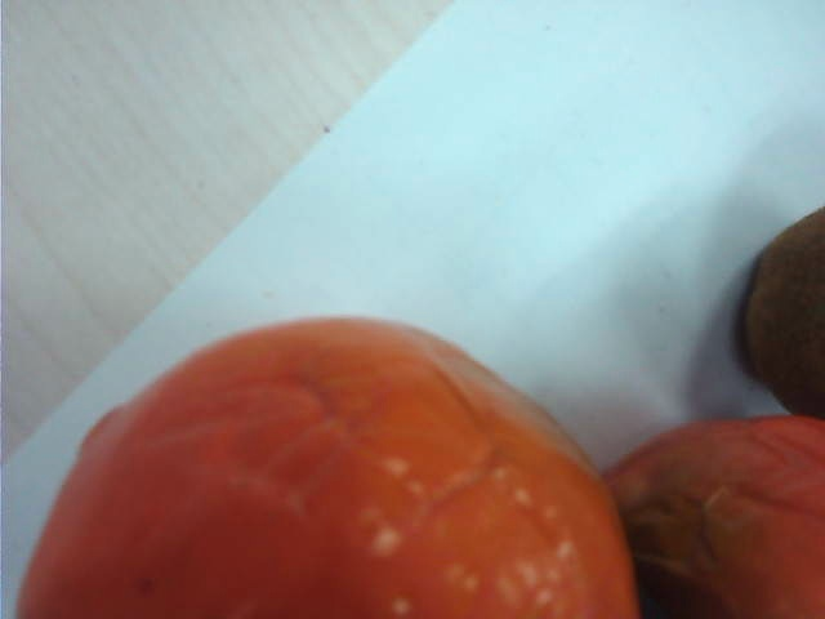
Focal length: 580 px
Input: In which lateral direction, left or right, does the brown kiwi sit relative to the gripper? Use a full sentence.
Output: The side of the gripper that the brown kiwi is on is the right.
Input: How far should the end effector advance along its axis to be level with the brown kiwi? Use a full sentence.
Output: The forward offset of the brown kiwi from the gripper's fingertips along the tool axis is 54 millimeters.
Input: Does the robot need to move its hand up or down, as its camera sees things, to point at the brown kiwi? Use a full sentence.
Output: In the gripper's camera frame, the direction toward the brown kiwi is up.
